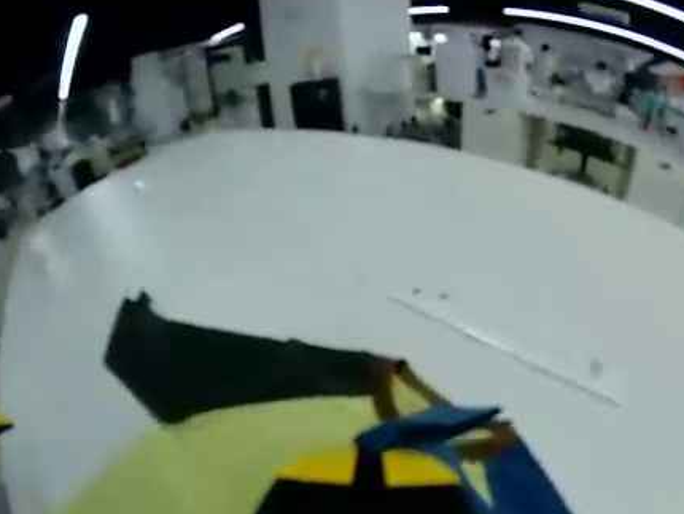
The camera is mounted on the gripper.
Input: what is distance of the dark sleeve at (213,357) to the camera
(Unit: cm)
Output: 34 centimetres.
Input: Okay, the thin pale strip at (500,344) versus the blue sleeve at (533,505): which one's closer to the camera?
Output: The blue sleeve.
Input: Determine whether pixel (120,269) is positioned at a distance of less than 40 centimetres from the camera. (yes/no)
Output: No.
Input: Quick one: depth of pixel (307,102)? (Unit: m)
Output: 2.44 metres.
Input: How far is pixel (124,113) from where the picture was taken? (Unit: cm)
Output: 421 centimetres.
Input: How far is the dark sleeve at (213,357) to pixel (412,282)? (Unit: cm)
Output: 26 centimetres.
